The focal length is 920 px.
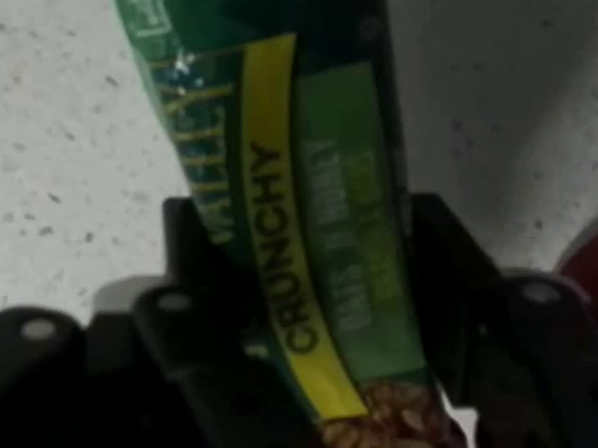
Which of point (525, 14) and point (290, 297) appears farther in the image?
point (525, 14)

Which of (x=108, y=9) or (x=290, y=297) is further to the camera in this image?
(x=108, y=9)

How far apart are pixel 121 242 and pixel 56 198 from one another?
1.8 centimetres

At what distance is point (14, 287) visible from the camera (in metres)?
0.21

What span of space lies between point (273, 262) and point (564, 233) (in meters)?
0.10

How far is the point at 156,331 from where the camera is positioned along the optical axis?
120mm

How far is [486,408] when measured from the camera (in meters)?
0.13

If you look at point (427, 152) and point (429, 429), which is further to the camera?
point (427, 152)

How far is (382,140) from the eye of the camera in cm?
14.2

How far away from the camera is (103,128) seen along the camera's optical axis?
0.643 feet

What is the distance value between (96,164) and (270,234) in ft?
0.23

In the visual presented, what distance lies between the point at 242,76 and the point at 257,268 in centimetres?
3.1

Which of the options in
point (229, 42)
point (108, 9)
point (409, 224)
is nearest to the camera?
point (229, 42)

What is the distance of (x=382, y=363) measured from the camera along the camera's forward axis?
0.504ft

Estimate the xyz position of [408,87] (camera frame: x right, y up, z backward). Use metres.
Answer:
(0.023, 0.029, -0.202)

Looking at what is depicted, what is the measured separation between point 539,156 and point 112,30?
9.7 centimetres

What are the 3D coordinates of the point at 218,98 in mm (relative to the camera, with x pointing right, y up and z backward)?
(-12, 18, -134)

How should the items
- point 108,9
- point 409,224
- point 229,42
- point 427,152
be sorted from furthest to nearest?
point 427,152, point 108,9, point 409,224, point 229,42

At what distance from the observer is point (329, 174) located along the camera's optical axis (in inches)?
5.54

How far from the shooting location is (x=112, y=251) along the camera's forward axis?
207 mm

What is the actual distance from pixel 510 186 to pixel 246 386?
0.416ft

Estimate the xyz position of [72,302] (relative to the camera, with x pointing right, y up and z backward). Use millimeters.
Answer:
(-53, -19, -211)

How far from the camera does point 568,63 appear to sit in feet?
0.67
